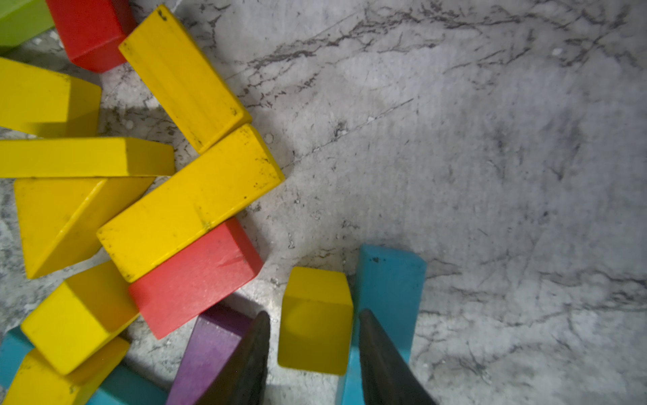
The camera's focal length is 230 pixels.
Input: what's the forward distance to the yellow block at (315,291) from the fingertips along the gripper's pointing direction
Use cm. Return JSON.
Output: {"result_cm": 0.8}
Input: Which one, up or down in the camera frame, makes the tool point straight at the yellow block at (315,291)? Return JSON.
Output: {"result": "up"}
